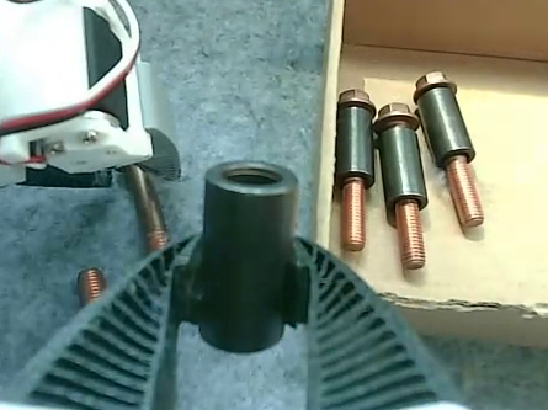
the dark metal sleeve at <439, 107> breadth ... 0.7 inches.
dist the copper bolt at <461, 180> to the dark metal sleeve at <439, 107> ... 1.4 inches.
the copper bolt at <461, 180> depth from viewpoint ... 9.5 inches.
